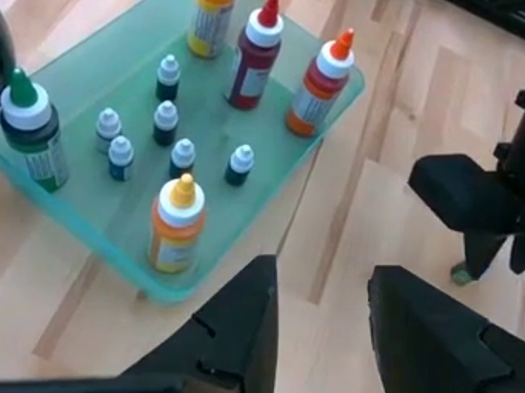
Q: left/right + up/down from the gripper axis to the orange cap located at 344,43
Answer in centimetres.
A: right by 3, up by 3
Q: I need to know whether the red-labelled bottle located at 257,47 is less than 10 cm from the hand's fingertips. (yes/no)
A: No.
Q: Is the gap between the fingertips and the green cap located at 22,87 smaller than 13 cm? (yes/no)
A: No.
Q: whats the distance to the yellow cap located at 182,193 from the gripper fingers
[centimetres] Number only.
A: 20
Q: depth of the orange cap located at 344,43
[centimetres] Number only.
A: 38
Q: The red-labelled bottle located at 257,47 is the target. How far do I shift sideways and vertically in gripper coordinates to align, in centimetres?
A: left by 3, up by 3
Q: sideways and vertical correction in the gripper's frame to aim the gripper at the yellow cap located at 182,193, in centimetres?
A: left by 7, down by 4
